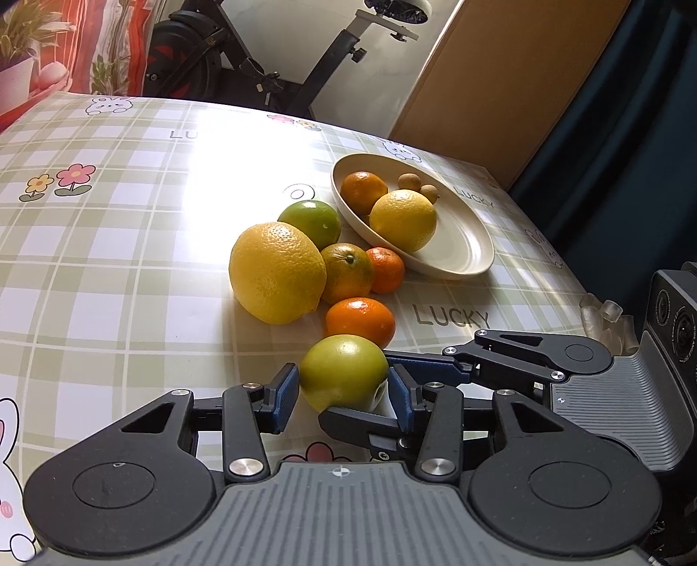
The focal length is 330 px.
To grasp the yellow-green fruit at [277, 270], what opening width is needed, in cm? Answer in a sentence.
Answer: In reality, the yellow-green fruit at [277, 270] is 5.4 cm wide.
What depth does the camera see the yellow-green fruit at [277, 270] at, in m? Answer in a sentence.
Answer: The estimated depth of the yellow-green fruit at [277, 270] from the camera is 0.167 m.
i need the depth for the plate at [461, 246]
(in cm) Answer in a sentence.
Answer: From the viewpoint of this photo, the plate at [461, 246] is 34.5 cm away.
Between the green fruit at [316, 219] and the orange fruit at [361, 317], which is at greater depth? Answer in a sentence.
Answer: In terms of distance to the camera, between the green fruit at [316, 219] and the orange fruit at [361, 317] the larger belongs to the green fruit.
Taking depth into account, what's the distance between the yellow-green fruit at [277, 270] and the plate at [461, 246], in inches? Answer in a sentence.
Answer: The 3D distance between the yellow-green fruit at [277, 270] and the plate at [461, 246] comes to 9.7 in.
